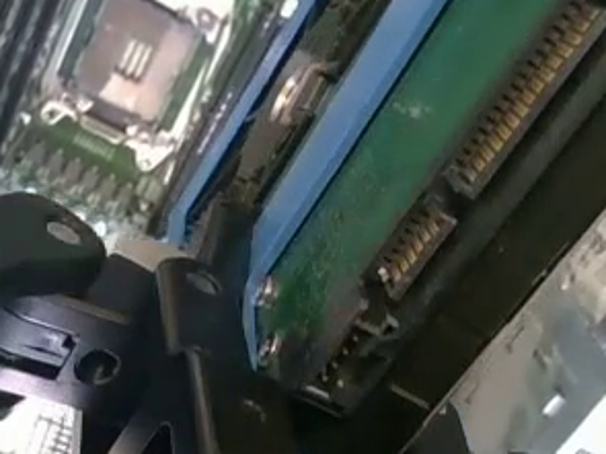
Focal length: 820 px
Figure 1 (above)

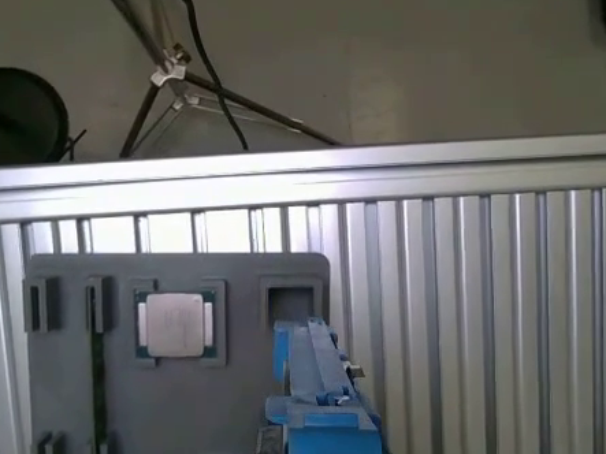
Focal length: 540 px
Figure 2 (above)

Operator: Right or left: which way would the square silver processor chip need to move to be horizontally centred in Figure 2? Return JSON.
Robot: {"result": "right"}
